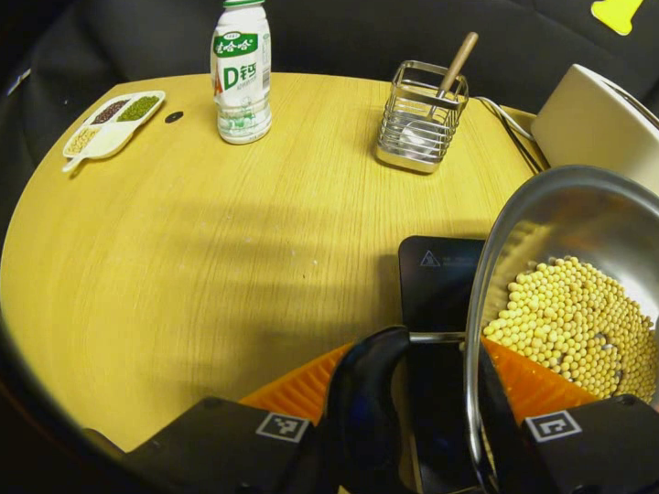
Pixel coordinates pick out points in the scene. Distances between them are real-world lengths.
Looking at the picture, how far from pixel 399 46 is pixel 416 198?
394 mm

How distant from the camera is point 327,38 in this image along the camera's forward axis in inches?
16.36

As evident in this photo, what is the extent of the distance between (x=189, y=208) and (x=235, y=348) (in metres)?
0.155

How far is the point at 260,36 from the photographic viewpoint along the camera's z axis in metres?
0.205

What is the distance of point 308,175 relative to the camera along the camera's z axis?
289mm

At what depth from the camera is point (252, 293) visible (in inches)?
8.70

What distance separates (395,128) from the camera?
0.272 m

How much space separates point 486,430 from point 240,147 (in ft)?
1.148

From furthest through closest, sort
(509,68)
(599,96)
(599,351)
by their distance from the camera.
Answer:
(509,68)
(599,96)
(599,351)

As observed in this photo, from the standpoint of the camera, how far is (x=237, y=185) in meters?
0.282

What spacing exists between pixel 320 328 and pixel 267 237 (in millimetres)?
97

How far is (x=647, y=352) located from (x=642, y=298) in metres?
0.062

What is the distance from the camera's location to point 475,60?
0.414 metres

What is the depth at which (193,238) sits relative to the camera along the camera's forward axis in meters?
0.247

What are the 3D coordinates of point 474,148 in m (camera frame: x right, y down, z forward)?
(0.179, -0.142, 0.317)

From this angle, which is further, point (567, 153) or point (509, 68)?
point (509, 68)

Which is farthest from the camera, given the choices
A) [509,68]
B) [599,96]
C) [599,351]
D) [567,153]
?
[509,68]

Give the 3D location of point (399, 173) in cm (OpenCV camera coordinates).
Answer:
(7.1, -8.8, 29.0)

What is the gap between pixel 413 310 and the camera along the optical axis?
0.161m

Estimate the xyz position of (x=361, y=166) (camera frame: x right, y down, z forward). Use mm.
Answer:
(32, -95, 296)

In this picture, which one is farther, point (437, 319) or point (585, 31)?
point (585, 31)

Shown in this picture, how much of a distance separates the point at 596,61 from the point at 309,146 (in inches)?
27.19
